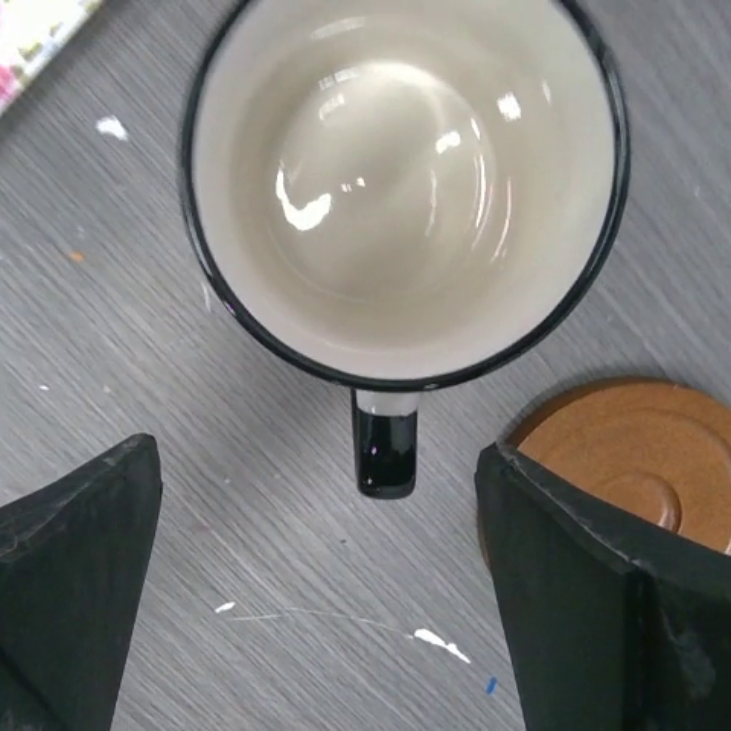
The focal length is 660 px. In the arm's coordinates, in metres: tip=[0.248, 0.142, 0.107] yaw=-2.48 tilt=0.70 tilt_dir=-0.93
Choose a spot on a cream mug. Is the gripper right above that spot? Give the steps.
Cream mug: pixel (407, 130)
Spot straight below the gripper: (317, 378)
Error right in the picture ≈ 0.029 m
Error up in the picture ≈ 0.085 m
Picture right, in the arm's axes = (cos(yaw), sin(yaw)) = (cos(-2.48), sin(-2.48)) = (-0.789, -0.614)
Picture up, in the arm's axes = (-sin(yaw), cos(yaw)) = (0.614, -0.789)
Move = error right · picture right + error up · picture up = 0.029 · (-0.789, -0.614) + 0.085 · (0.614, -0.789) = (0.029, -0.085) m
Goal = tip + move = (0.248, 0.142) + (0.029, -0.085) = (0.277, 0.057) m
Length of the move = √(0.029² + (-0.085)²) = 0.090 m
Lined up (within 0.02 m)? 0.090 ≥ 0.02, so no
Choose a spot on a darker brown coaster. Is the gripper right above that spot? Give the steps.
Darker brown coaster: pixel (640, 440)
Spot straight below the gripper: (317, 378)
Error right in the picture ≈ 0.117 m
Error up in the picture ≈ -0.021 m
Picture right, in the arm's axes = (cos(yaw), sin(yaw)) = (cos(-2.48), sin(-2.48)) = (-0.789, -0.614)
Picture up, in the arm's axes = (-sin(yaw), cos(yaw)) = (0.614, -0.789)
Move = error right · picture right + error up · picture up = 0.117 · (-0.789, -0.614) + (-0.021) · (0.614, -0.789) = (-0.105, -0.055) m
Goal = tip + move = (0.248, 0.142) + (-0.105, -0.055) = (0.143, 0.087) m
Length of the move = √((-0.105)² + (-0.055)²) = 0.119 m
Lined up (within 0.02 m)? 0.119 ≥ 0.02, so no
